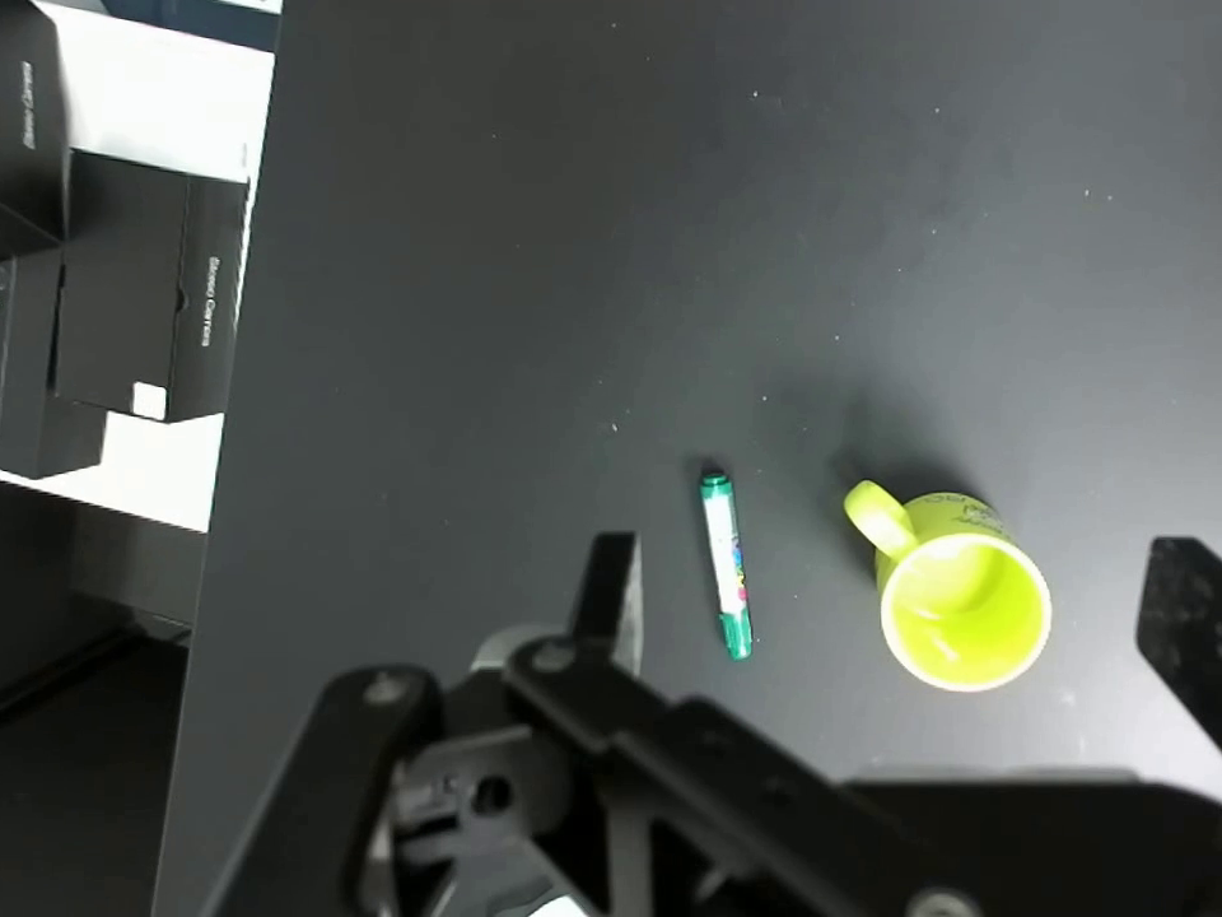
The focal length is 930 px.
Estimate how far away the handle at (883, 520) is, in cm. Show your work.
Real span ≈ 4.4 cm
Edges: (851, 489), (908, 545)
Span in pixels = √((908 − 851)² + (545 − 489)²) = 80 px
Distance from the camera = focal length × real span ÷ span in pixels = 930 × 4.4 ÷ 80 = 51.2 cm
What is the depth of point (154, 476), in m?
0.80
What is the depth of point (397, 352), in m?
0.59
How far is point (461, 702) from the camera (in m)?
0.12
